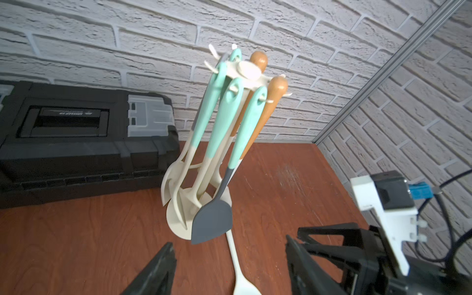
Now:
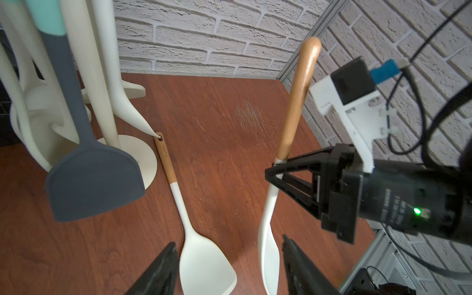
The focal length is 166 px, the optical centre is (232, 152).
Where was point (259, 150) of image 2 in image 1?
[297, 209]
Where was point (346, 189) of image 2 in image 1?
moved
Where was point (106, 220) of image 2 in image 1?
[182, 252]
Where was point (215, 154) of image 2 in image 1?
[260, 209]
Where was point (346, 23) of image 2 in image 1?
[376, 106]
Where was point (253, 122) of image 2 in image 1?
[291, 182]
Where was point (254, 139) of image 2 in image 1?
[292, 198]
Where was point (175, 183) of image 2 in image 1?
[230, 230]
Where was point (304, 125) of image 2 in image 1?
[340, 187]
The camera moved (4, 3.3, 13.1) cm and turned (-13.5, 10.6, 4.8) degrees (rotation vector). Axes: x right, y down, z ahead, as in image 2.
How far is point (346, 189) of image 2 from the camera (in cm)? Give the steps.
In image 1: it moved, so can't triangulate
Depth ≈ 15.6 cm
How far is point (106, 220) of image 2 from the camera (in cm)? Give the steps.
In image 1: (182, 252)
Lens distortion: small, but non-square pixels can throw off triangulation
Depth ≈ 30.0 cm
